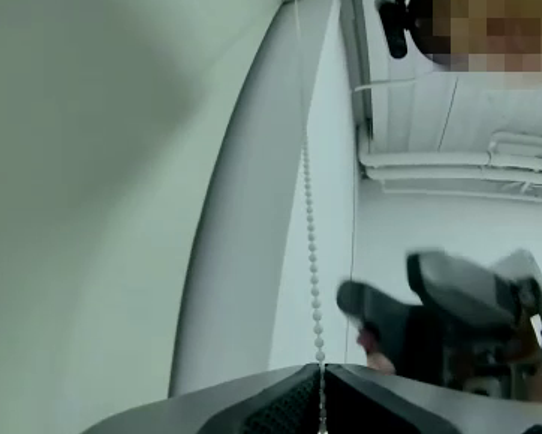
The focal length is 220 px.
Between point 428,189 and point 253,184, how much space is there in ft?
6.22

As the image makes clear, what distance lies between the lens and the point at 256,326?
0.24m

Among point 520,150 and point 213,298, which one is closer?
point 213,298

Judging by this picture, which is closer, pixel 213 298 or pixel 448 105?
pixel 213 298

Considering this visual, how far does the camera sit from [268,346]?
223 mm

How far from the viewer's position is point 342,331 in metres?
0.73

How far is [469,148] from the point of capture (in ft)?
5.12

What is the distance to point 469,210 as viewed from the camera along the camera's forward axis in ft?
4.91

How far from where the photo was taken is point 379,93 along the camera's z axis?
1269mm

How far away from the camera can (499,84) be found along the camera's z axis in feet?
3.27

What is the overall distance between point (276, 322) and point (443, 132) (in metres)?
2.10

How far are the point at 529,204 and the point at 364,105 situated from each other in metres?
1.78

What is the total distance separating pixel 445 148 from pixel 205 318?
2278mm

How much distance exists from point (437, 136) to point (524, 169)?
775 millimetres

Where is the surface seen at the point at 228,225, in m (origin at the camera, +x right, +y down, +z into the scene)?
(-0.058, 0.010, 0.311)

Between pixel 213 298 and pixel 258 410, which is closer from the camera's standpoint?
pixel 258 410

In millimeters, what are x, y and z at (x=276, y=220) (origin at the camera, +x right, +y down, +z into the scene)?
(6, 4, 290)

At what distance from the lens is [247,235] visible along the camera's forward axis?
0.964 feet

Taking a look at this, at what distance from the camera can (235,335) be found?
0.797ft

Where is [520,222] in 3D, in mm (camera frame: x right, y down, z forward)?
(2125, -54, 1260)

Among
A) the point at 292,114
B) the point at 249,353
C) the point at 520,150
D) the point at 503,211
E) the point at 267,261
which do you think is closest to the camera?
the point at 249,353

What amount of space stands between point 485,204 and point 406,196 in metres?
0.75

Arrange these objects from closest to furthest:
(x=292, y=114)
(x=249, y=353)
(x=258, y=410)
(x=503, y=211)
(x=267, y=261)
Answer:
(x=258, y=410) → (x=249, y=353) → (x=267, y=261) → (x=292, y=114) → (x=503, y=211)
